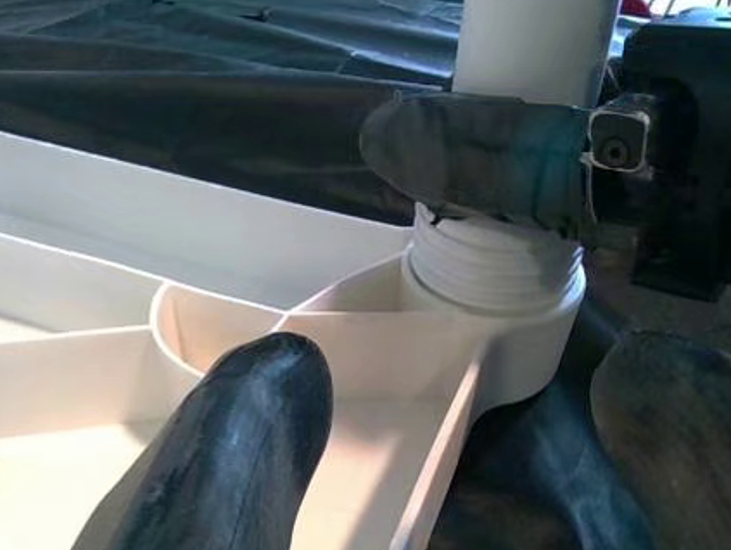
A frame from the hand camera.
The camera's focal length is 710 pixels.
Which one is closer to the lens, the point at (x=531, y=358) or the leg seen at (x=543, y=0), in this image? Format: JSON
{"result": "leg seen at (x=543, y=0)"}

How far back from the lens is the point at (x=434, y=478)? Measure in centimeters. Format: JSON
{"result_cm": 14.5}

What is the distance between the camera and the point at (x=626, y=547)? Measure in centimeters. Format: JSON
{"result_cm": 15.3}

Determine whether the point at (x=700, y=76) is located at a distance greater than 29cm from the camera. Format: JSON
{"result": false}

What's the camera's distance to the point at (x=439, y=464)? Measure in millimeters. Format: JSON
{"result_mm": 147}

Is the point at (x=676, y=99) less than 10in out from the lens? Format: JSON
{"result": true}

